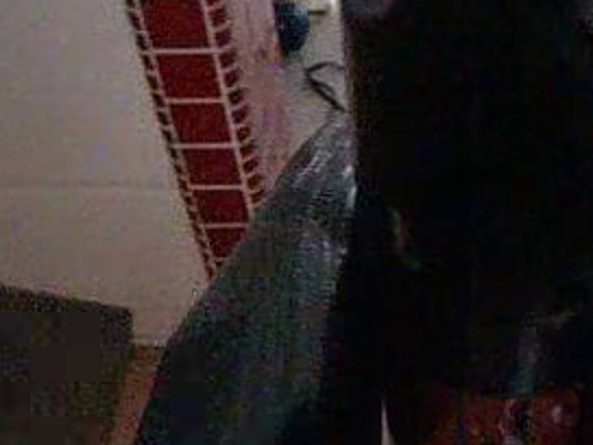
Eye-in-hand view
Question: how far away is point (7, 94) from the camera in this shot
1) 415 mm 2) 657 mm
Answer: 2

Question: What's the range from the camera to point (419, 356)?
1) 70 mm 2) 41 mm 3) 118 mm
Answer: 1

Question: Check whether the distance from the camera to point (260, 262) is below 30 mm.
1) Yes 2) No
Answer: 2

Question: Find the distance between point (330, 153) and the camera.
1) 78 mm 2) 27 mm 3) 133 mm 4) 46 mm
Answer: 1

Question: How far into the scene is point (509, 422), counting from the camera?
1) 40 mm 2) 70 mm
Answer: 2

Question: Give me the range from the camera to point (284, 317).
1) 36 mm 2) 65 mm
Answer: 2

